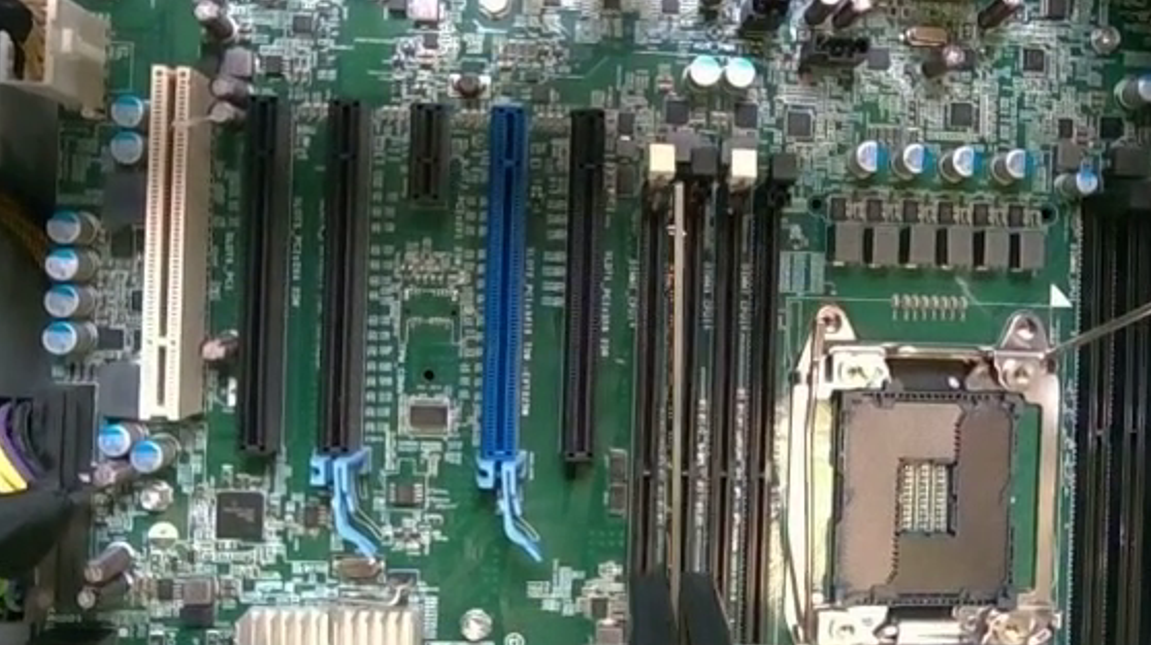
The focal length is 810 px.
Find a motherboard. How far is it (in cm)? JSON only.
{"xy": [498, 285], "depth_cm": 20.8}
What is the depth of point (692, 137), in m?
0.22
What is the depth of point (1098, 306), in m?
0.22
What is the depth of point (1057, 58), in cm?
22.9
